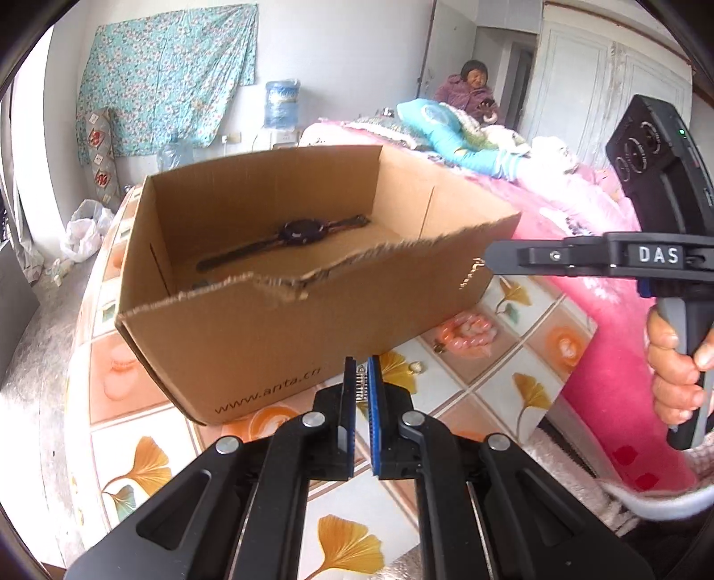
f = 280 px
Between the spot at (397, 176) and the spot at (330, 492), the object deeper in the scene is the spot at (397, 176).
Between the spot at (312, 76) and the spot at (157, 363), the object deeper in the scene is the spot at (312, 76).
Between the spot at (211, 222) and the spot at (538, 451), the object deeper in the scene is the spot at (211, 222).
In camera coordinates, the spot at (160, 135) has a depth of 1249 millimetres.
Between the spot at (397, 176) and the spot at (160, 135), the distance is 1918 millimetres.
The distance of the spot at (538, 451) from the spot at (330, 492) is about 177 millimetres.
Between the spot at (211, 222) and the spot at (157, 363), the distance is 221 millimetres.
